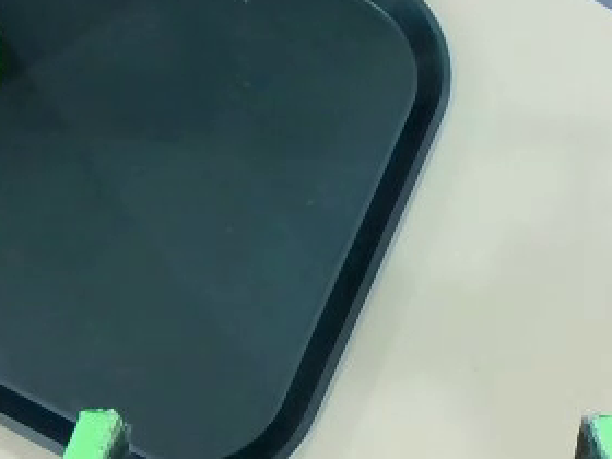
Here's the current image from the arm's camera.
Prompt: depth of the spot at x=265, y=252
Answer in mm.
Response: 349 mm

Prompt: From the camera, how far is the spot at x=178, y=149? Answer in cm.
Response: 35.4 cm

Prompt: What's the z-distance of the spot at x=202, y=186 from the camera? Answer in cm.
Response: 35.2 cm

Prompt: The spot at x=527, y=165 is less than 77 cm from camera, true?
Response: yes

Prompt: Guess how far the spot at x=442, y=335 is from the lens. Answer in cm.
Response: 35.5 cm

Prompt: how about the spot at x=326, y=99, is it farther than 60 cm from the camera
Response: no

